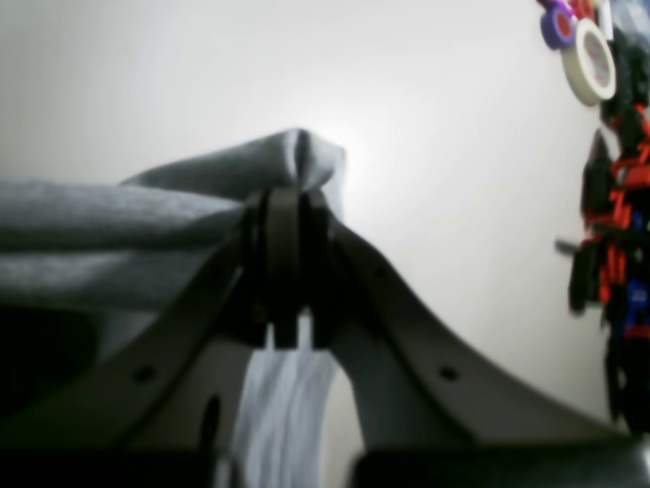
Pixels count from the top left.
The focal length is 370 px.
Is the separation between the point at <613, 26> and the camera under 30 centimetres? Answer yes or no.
No.

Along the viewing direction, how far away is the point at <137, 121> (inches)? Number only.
7.8

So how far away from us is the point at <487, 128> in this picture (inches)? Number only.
16.5

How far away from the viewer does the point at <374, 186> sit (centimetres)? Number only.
30.5

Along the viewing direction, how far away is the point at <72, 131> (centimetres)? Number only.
18.0

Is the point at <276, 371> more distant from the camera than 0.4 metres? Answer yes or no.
No.

